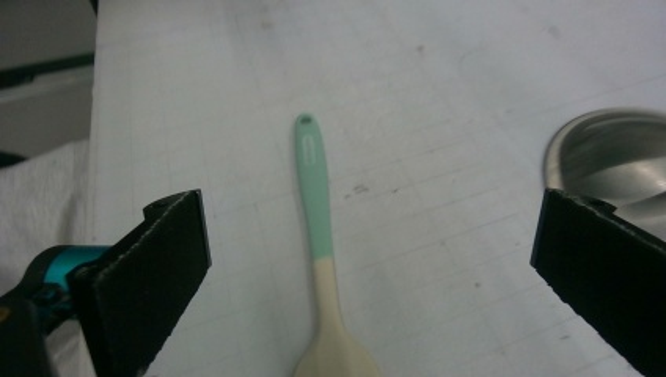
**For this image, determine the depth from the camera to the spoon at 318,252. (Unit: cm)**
The depth is 18.3 cm.

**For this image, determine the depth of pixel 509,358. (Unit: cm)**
The depth is 15.5 cm.

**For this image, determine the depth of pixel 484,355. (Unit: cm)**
The depth is 15.6 cm.

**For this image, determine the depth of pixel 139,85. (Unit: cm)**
The depth is 25.7 cm.

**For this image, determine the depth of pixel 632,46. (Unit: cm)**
The depth is 26.9 cm.

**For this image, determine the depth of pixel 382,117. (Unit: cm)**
The depth is 23.4 cm.

